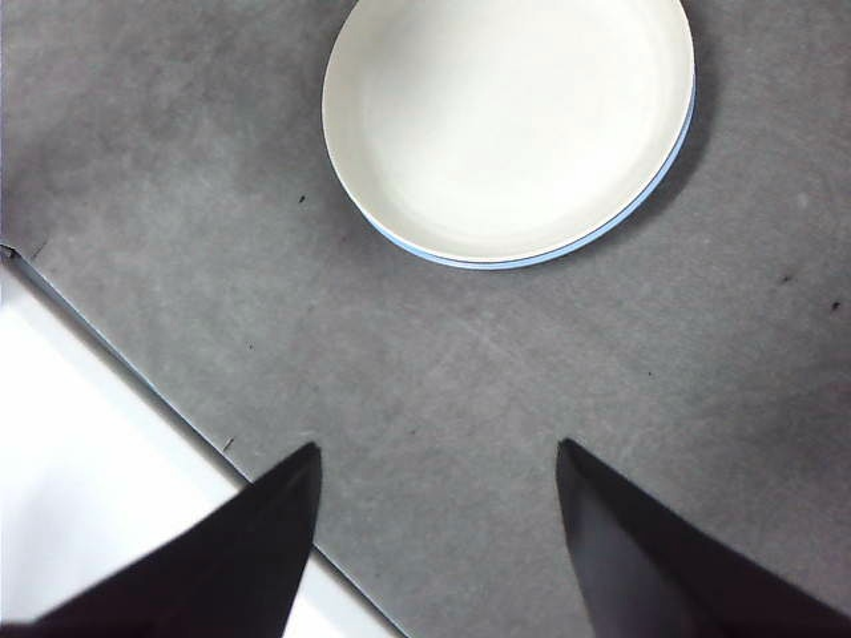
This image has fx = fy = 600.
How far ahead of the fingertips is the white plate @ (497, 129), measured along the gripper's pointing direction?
Approximately 26.4 cm.
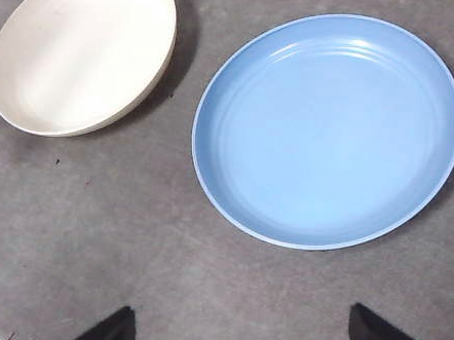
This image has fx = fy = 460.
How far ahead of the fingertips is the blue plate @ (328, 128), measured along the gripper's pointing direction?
Approximately 26.3 cm.
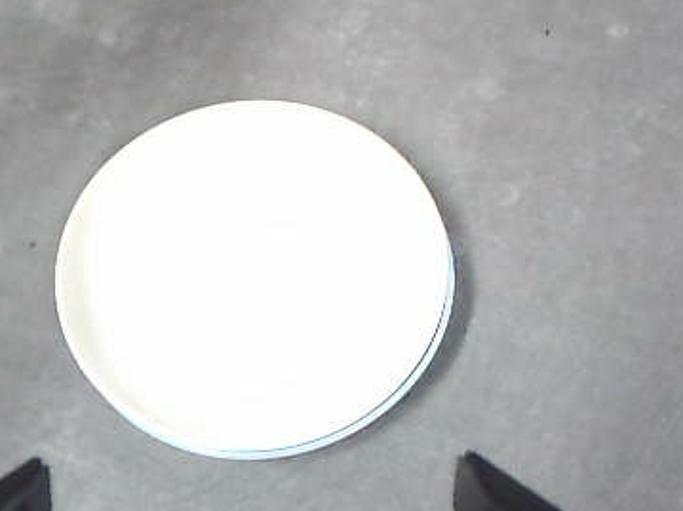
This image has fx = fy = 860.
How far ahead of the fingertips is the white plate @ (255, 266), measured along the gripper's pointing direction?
Approximately 34.1 cm.
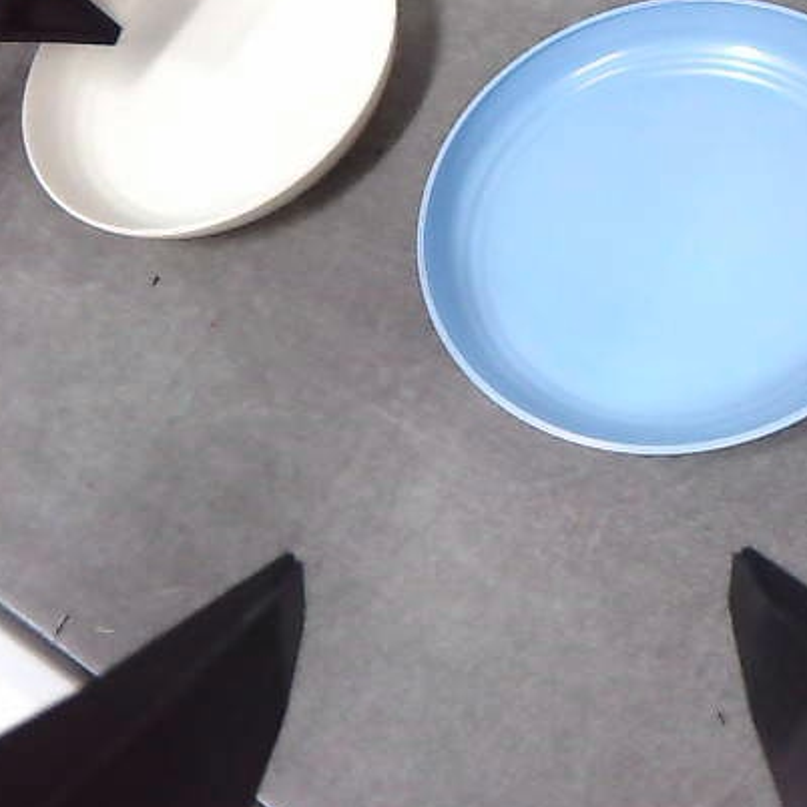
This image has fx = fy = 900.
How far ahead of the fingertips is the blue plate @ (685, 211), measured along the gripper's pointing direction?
Approximately 26.5 cm.
